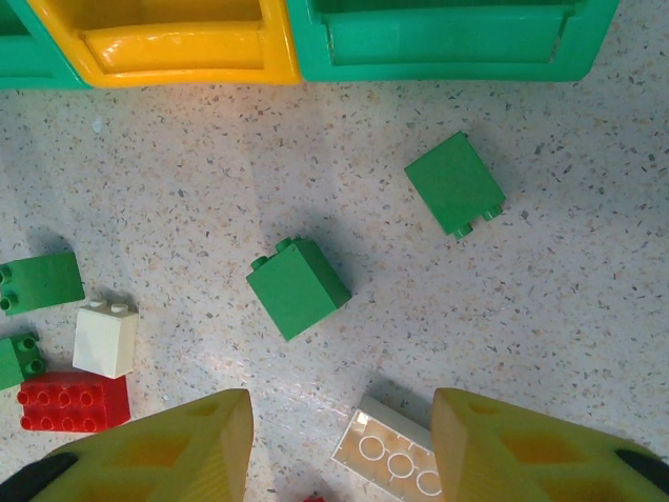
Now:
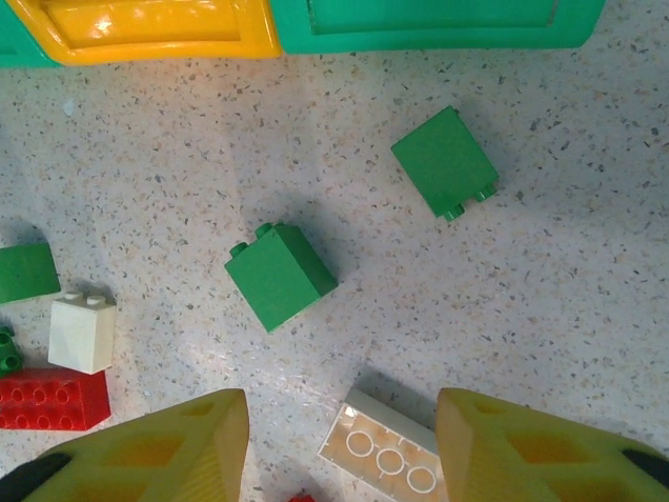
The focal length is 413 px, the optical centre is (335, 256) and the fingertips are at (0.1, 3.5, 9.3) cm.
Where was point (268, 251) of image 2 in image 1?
[288, 265]
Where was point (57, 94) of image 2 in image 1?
[86, 112]
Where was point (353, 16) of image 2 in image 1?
[371, 50]
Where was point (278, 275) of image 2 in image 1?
[297, 287]
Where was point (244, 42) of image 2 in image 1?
[267, 71]
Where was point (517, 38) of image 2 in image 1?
[521, 72]
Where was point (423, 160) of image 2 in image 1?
[434, 181]
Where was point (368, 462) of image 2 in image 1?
[379, 466]
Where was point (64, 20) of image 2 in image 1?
[100, 48]
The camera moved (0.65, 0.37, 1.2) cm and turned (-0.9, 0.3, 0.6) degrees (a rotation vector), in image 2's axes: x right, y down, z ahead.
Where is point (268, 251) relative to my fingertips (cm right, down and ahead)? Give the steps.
Match in image 1: (288, 265)
Lens distortion: small
With the camera's turn undone = (288, 265) rotated by (0.9, -0.3, -0.6) degrees = (286, 259)
Disparity in x = 286 - 268 = 18 px
Pixels from centre = 286 - 335 = -49 px
Depth = (focal length * move right - pixels from centre * move ahead) / disparity = (413 * 0.65 - (-49) * 1.2) / 18 = (268.45 - (-58.8)) / 18 = 327.25 / 18 = 18.2 cm
Right of the camera = (x - centre x) * depth / focal length = (268 - 335) * 18.2 / 413 = -3.0 cm
Down from the camera = (y - centre y) * depth / focal length = (251 - 256) * 18.2 / 413 = -0.2 cm
From the fingertips = (right, down, depth) - fingertips = (-3.0, -0.2, 18.2) - (0.1, 3.5, 9.3) = (-3.1, -3.7, 8.9) cm
Would the fingertips close on that exact spot? no
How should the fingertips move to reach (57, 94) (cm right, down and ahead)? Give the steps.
Match in image 1: (86, 112)
Lens distortion: small
With the camera's turn undone = (86, 112) rotated by (0.9, -0.3, -0.6) degrees = (80, 107)
Disparity in x = 80 - 57 = 23 px
Pixels from centre = 80 - 335 = -255 px
Depth = (focal length * move right - pixels from centre * move ahead) / disparity = (413 * 0.65 - (-255) * 1.2) / 23 = (268.45 - (-306)) / 23 = 574.45 / 23 = 25.0 cm
Right of the camera: about -17.0 cm
Down from the camera: about -10.0 cm
From the fingertips = (right, down, depth) - fingertips = (-17.0, -10.0, 25.0) - (0.1, 3.5, 9.3) = (-17.1, -13.5, 15.7) cm
Would the fingertips close on that exact spot? no
